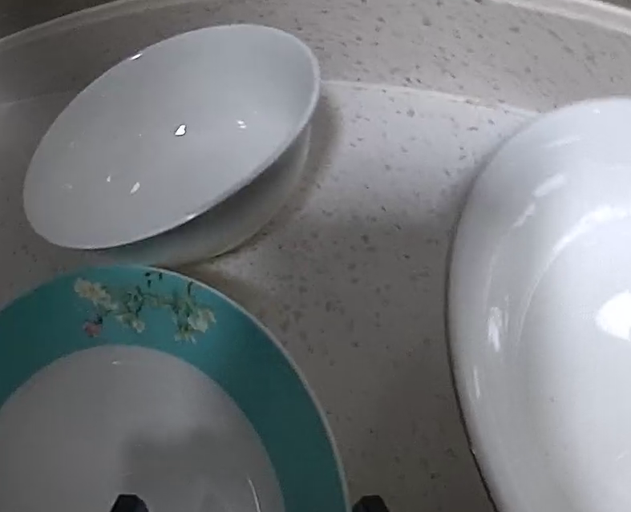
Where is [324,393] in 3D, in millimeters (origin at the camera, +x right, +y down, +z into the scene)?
(3, 47, 163)

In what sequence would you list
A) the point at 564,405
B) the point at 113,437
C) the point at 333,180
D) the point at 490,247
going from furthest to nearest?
the point at 333,180, the point at 113,437, the point at 564,405, the point at 490,247

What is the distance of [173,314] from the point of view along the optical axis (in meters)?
0.170

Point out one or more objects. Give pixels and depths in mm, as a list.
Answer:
- speckled stone counter (404, 163): 212 mm

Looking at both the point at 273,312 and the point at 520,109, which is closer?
the point at 273,312

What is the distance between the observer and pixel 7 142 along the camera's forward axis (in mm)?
322

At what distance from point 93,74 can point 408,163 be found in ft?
0.760

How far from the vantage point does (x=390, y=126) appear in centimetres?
22.6

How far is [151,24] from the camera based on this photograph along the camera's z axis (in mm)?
254

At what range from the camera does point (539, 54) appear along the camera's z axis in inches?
7.35

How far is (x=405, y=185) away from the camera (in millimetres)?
205

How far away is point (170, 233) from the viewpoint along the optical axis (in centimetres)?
15.2

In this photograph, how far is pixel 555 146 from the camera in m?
0.133

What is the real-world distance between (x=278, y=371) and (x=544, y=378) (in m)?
0.087

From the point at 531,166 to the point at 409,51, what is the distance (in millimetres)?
113

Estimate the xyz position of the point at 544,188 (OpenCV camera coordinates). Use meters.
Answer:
(0.069, -0.024, 0.137)

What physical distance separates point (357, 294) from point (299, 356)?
1.24 inches

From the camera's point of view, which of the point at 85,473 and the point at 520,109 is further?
the point at 520,109
